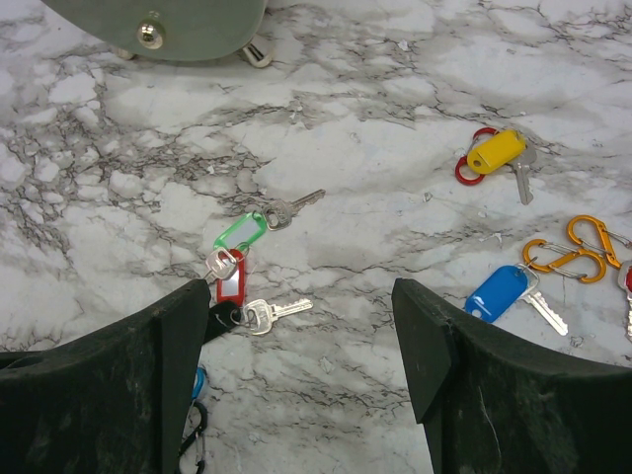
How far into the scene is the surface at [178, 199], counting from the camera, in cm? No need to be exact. 34 cm
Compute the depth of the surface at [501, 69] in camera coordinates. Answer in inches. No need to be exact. 13 in
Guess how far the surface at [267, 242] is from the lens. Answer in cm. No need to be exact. 31 cm
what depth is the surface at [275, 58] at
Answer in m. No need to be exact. 0.37 m
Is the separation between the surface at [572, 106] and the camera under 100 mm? No
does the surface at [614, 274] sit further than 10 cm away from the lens Yes
